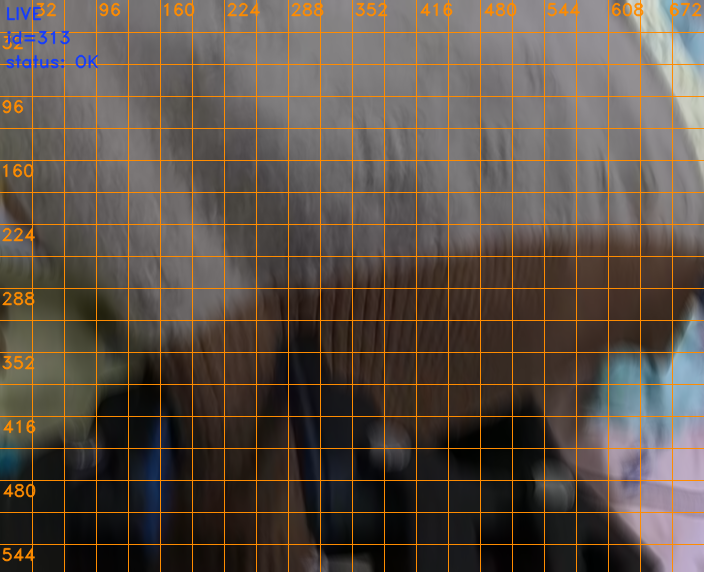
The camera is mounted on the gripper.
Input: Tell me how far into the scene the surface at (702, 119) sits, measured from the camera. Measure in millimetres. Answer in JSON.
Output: {"answer_mm": 446}
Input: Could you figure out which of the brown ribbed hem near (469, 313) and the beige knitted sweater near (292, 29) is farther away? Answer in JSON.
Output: {"answer": "brown ribbed hem"}
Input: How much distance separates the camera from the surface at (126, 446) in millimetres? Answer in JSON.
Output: {"answer_mm": 78}
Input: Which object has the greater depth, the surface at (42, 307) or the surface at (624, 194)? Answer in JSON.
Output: {"answer": "surface at (624, 194)"}
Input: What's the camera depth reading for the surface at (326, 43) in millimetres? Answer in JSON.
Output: {"answer_mm": 131}
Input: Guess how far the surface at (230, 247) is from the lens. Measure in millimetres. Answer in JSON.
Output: {"answer_mm": 107}
